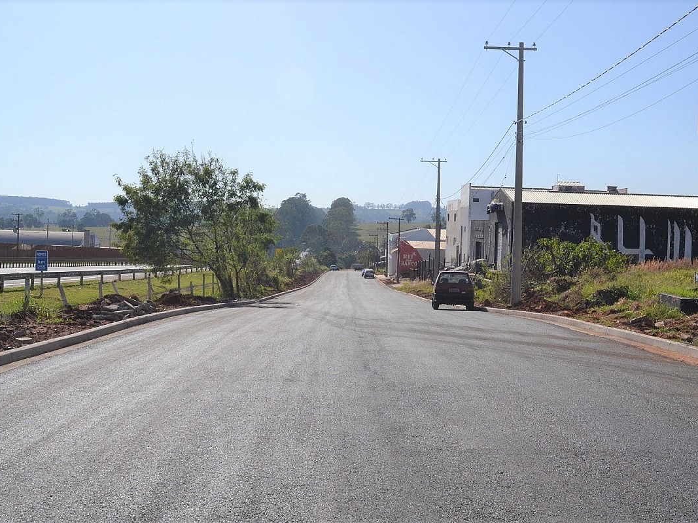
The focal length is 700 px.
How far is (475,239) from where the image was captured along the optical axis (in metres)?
63.3

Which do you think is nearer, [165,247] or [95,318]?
[95,318]

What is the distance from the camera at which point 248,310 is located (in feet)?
88.0

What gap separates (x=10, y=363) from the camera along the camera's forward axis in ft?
36.6

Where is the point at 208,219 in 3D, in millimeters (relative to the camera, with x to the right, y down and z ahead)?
(-7336, -2201, 36819)

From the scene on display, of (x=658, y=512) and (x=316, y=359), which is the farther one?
(x=316, y=359)

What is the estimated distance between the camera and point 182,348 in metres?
12.8

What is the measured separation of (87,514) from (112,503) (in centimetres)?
20

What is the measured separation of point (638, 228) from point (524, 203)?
777 centimetres

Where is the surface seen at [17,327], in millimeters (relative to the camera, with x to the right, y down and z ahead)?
(-6514, 1295, 13968)

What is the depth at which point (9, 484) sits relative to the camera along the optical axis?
533 cm

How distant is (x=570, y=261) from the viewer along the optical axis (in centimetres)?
2962

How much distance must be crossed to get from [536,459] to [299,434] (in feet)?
7.21

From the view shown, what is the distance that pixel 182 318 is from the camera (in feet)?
69.2

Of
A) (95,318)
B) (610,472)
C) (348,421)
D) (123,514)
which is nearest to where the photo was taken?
(123,514)

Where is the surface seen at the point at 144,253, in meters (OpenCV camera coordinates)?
(-10.24, -0.41, 35.47)

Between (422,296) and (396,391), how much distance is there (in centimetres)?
3888

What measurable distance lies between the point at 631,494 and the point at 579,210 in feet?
142

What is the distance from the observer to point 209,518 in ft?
15.2

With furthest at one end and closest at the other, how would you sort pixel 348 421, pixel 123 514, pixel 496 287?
pixel 496 287 → pixel 348 421 → pixel 123 514

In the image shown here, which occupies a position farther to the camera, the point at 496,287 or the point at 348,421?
the point at 496,287

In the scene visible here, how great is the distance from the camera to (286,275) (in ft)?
251

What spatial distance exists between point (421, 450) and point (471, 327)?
12067 mm
